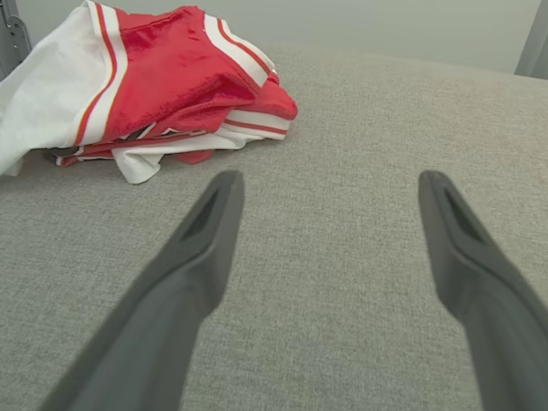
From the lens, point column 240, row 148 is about 31 cm away.
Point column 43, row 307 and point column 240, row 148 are 15 cm apart.
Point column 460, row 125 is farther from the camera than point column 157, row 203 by 8 cm.
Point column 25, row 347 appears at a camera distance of 21 cm.
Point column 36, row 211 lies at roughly 27 cm from the camera.
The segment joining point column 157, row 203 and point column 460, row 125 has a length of 25 cm.
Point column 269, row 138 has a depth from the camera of 32 cm.
